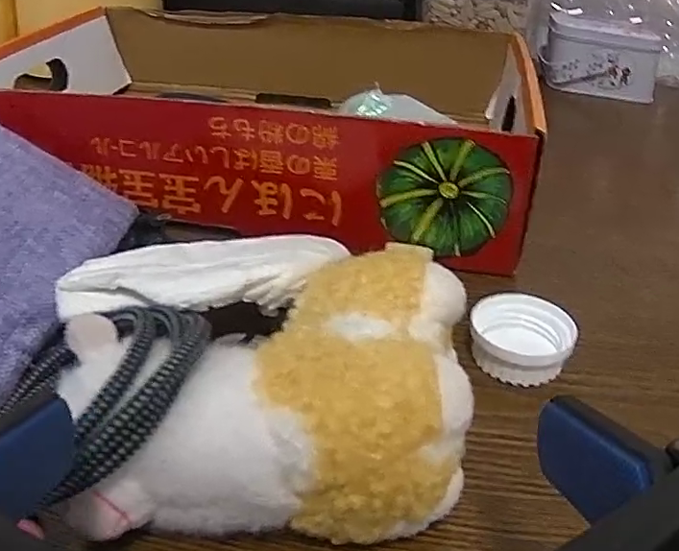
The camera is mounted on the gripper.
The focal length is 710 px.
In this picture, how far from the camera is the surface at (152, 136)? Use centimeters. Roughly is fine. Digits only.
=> 32
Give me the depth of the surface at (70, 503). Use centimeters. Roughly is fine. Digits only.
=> 17
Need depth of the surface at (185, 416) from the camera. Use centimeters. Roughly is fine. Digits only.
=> 17
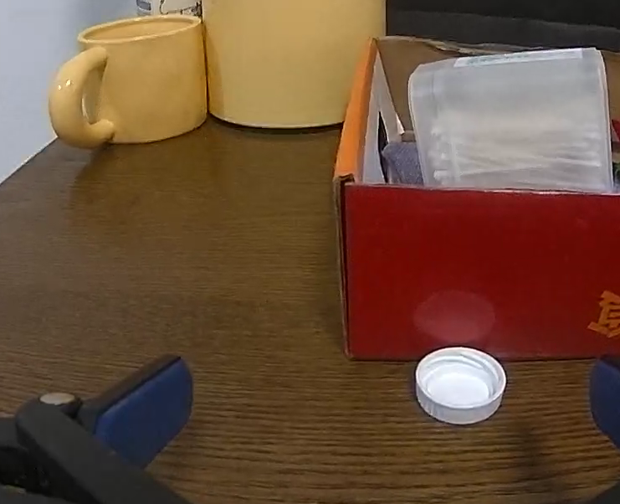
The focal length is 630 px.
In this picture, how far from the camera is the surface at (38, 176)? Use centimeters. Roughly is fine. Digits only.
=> 40
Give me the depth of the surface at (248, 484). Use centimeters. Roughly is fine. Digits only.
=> 18
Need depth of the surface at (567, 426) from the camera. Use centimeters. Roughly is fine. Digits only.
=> 19
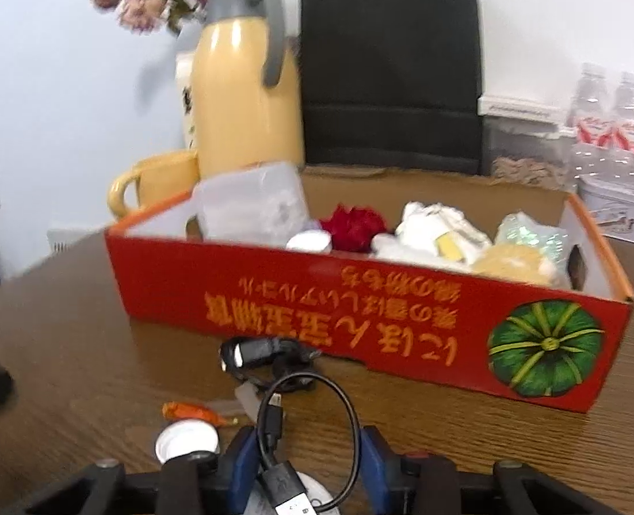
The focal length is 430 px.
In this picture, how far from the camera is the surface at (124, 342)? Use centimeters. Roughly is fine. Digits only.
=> 28
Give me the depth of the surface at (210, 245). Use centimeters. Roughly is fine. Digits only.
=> 24
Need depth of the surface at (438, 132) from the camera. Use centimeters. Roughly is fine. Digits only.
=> 54
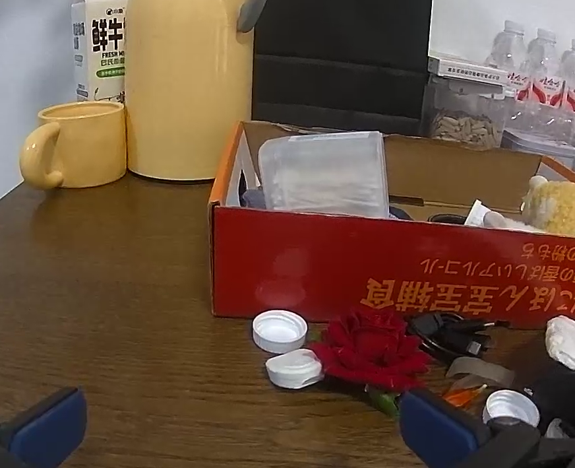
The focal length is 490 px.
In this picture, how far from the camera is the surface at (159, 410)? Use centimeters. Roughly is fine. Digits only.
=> 22
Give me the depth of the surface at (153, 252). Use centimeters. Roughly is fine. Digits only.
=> 36
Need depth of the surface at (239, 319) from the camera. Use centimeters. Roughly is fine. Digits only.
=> 29
